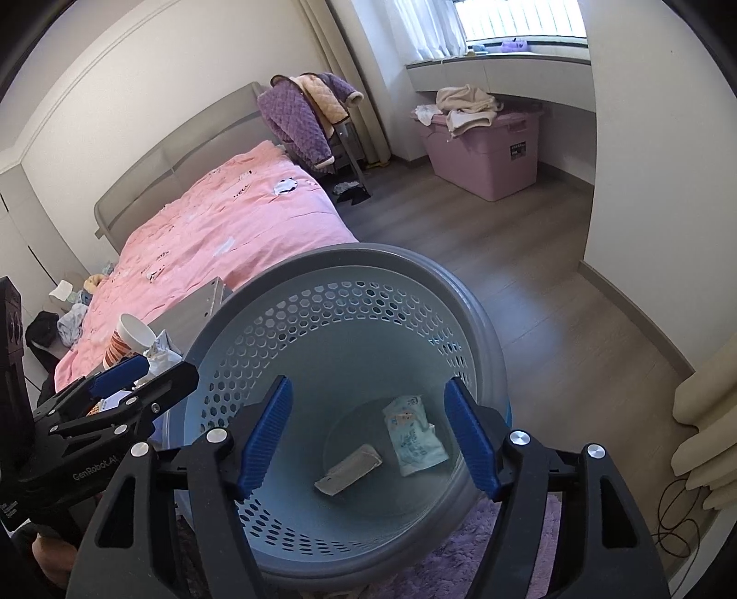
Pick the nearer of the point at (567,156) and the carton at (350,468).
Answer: The closer one is the carton at (350,468).
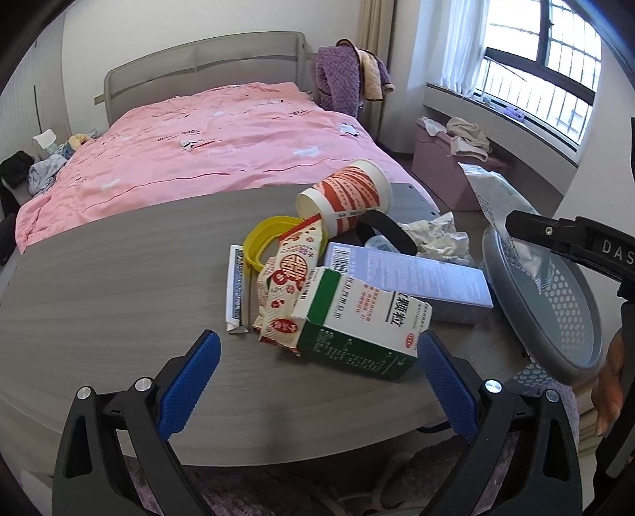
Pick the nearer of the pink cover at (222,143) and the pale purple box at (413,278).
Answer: The closer one is the pale purple box.
